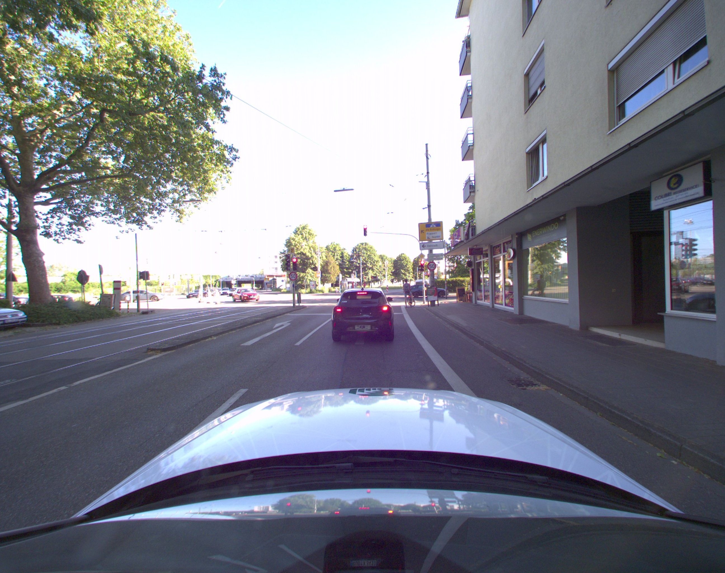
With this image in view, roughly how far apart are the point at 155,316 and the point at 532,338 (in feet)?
60.9

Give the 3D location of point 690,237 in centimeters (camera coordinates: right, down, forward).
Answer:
(537, -78, 451)

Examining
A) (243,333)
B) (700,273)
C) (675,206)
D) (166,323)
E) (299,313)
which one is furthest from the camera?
(299,313)

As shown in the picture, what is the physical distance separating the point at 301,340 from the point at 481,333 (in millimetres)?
4967

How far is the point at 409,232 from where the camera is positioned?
17478mm

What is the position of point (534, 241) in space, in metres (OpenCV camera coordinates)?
(5.84, -1.49, 9.49)

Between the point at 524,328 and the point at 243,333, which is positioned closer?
the point at 524,328

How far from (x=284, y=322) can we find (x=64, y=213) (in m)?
17.3

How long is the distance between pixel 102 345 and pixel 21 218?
17596mm

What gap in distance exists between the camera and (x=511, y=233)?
10748 mm

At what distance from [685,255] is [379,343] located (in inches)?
235

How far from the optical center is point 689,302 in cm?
488

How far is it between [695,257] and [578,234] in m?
2.74

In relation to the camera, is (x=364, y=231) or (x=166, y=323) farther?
(x=364, y=231)

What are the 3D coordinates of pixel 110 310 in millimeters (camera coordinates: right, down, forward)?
(-15180, 1470, 15988)

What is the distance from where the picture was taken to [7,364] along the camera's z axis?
5664 mm

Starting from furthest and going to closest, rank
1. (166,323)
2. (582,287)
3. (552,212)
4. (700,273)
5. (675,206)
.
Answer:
1. (166,323)
2. (552,212)
3. (582,287)
4. (675,206)
5. (700,273)

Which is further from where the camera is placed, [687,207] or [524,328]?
[524,328]

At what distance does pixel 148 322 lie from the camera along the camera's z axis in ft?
41.8

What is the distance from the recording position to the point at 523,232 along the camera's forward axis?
10.3 metres

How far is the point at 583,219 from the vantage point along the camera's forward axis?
701 cm

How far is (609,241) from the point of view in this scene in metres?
6.96

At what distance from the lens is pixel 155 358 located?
5823 mm
